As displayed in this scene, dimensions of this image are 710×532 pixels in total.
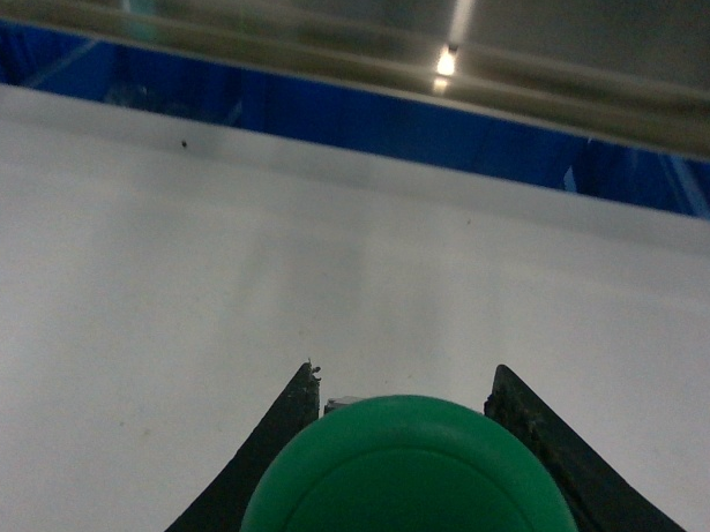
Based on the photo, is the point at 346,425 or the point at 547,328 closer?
the point at 346,425

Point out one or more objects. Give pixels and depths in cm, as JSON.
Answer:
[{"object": "green button", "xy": [403, 479], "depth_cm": 5.9}, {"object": "white table", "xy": [155, 276], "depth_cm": 26.4}]

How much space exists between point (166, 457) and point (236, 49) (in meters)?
0.214

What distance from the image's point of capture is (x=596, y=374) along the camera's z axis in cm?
26.3

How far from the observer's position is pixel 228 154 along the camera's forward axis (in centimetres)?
32.8

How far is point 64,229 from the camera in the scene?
27.7cm

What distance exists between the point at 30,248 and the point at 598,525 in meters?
0.305

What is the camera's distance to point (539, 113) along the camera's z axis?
26.0cm

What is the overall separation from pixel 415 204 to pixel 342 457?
0.271 m

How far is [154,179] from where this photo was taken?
0.307 meters

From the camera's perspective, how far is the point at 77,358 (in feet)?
0.759

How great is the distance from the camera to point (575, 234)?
0.325m

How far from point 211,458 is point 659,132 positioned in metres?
0.293

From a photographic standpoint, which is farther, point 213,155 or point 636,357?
point 213,155

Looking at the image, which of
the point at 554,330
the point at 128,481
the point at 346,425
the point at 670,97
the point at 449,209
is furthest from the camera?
the point at 449,209

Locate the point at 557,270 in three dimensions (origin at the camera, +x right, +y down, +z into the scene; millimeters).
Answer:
(134, 3, 303)

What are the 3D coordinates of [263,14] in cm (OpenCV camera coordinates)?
(-4.7, -13.0, 24.0)

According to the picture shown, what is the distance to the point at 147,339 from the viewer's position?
0.241m
